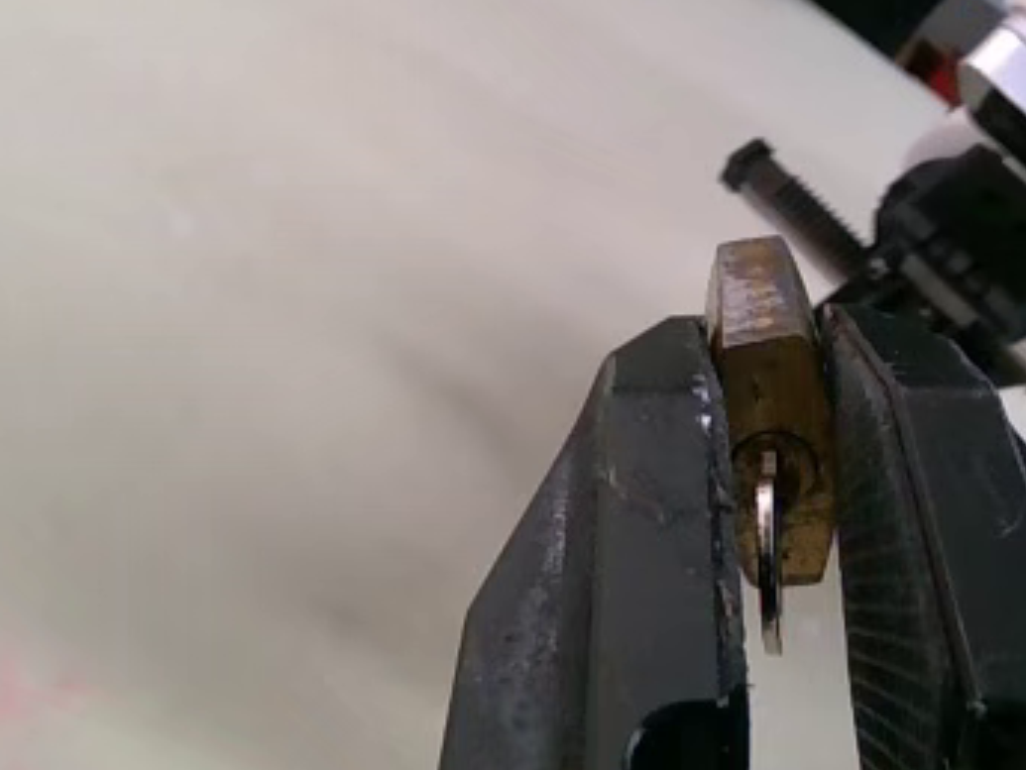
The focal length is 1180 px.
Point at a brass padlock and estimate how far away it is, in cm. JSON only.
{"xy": [771, 385], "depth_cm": 9.5}
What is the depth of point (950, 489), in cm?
7.0
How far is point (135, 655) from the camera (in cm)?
19.2
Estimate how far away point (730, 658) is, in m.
0.061
